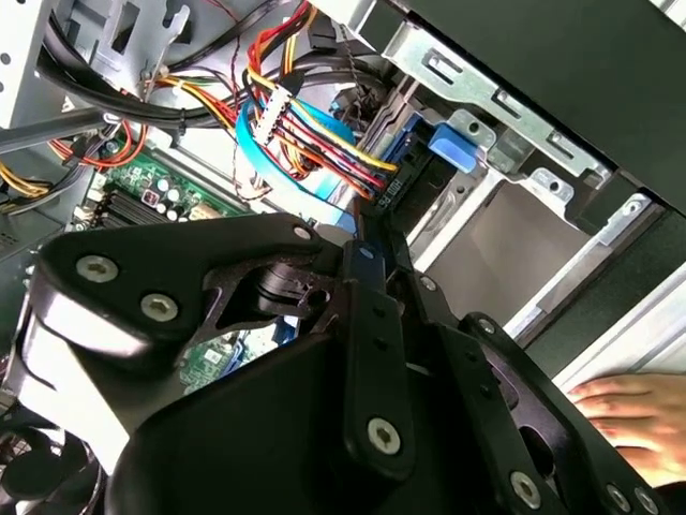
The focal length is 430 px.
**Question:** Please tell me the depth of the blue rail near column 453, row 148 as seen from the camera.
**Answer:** 141 millimetres

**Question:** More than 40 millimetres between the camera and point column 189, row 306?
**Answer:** Yes

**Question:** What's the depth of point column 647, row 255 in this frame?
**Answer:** 140 millimetres

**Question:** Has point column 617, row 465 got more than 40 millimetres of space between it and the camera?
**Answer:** Yes

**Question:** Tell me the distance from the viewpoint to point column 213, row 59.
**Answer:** 278 millimetres

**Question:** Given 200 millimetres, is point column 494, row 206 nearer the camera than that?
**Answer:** No

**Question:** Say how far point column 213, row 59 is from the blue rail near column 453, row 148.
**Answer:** 206 millimetres

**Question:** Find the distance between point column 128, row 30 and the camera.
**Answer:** 224 millimetres

